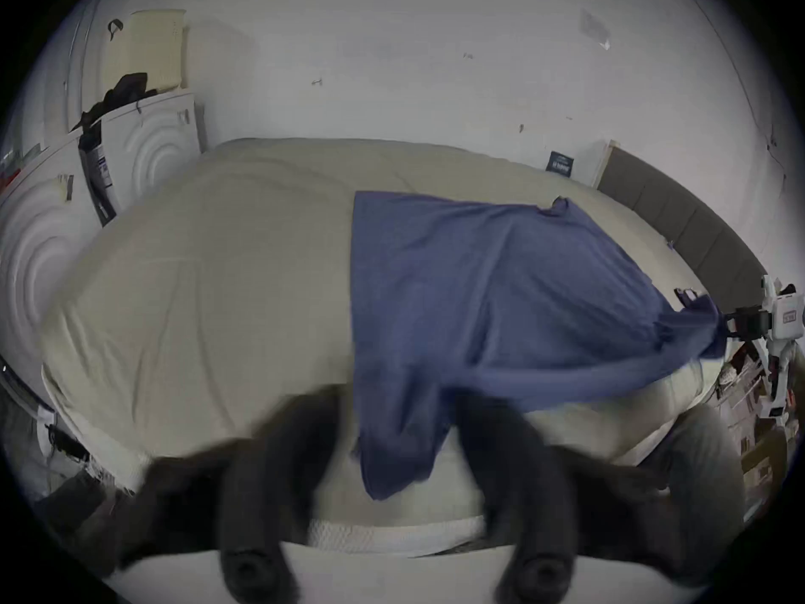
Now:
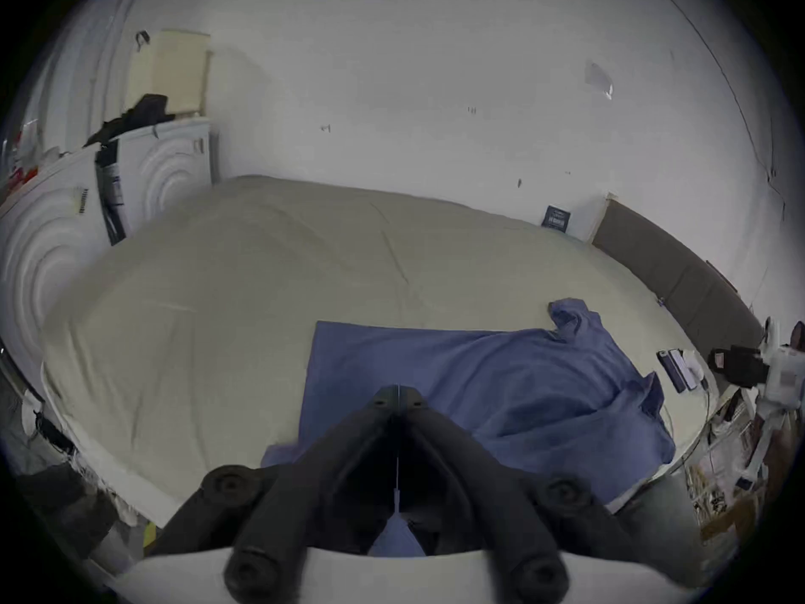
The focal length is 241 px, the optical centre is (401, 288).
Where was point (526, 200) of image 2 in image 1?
[528, 146]
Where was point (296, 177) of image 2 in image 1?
[288, 136]
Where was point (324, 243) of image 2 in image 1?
[334, 181]
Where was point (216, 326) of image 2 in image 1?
[224, 268]
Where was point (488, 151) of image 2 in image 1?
[486, 96]
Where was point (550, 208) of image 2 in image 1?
[553, 154]
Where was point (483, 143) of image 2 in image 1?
[481, 88]
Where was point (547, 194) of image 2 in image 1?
[549, 139]
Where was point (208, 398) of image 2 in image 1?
[221, 345]
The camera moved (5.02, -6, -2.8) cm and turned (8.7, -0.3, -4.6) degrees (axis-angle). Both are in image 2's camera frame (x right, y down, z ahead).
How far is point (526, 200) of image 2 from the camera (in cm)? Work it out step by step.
In image 1: (528, 146)
Lens distortion: too large to triangulate
Estimated depth ≈ 111.1 cm
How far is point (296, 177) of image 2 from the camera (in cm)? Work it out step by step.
In image 1: (288, 136)
Lens distortion: too large to triangulate
Estimated depth ≈ 104.3 cm
